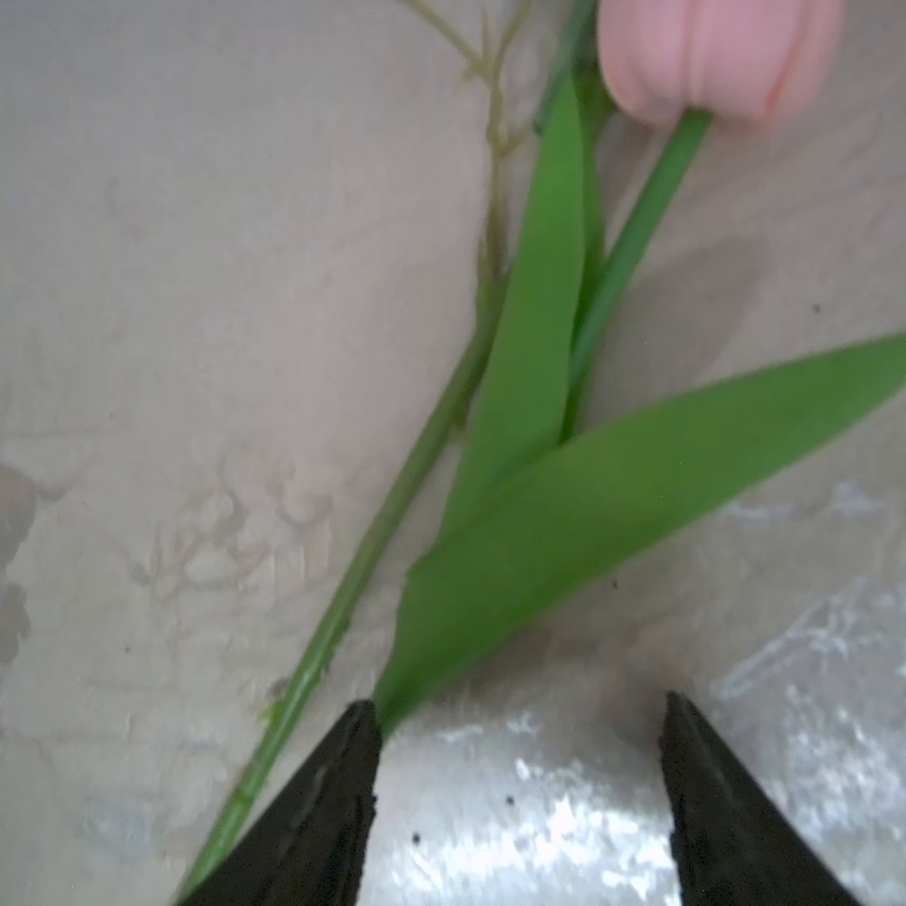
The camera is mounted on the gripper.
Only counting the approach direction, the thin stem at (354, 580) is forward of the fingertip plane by 24 millimetres.
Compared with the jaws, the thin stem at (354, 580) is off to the left.
